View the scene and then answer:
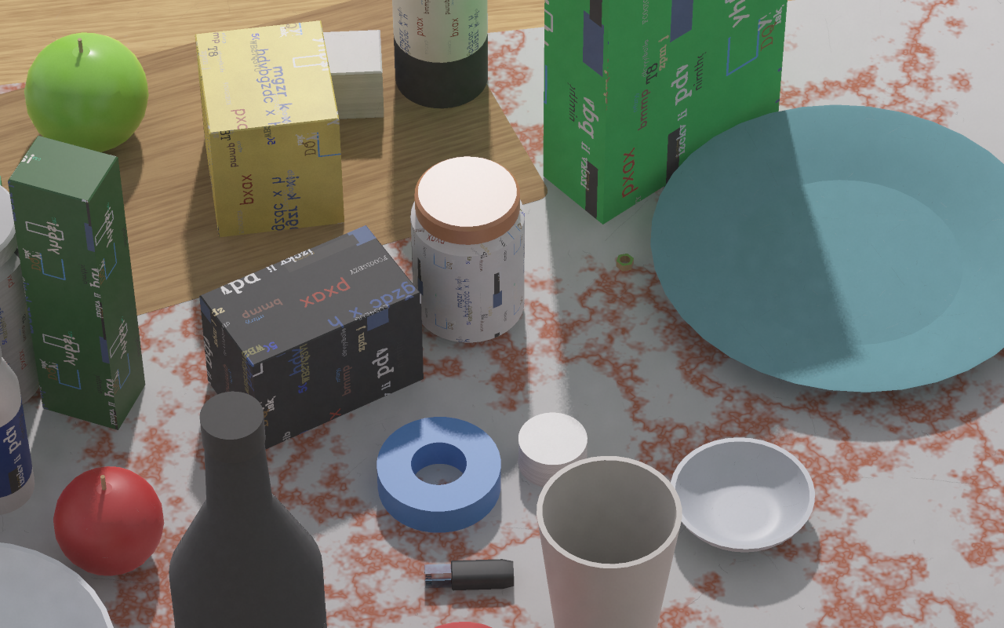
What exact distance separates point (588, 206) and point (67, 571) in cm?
42.9

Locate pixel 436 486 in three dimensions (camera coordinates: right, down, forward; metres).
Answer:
(-0.037, 0.098, 1.920)

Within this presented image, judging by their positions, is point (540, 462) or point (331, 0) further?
point (331, 0)

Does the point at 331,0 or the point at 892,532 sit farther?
the point at 331,0

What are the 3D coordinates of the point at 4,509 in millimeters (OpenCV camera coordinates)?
(-284, 112, 1929)

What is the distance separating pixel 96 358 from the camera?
1.93m

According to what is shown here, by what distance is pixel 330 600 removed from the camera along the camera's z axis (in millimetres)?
1889

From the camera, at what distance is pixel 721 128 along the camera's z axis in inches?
83.31

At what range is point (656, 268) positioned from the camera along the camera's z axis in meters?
2.04

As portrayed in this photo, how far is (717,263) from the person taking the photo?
205.5 cm

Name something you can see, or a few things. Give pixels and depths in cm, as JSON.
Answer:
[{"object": "box", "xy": [271, 128], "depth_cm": 202.0}]

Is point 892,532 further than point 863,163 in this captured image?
No

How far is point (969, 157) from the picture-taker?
82.80 inches

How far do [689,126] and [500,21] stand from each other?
128.7 centimetres

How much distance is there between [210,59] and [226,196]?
84 millimetres

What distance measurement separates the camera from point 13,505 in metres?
1.93

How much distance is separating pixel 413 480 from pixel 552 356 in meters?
0.14

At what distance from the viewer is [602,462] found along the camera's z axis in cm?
181.6
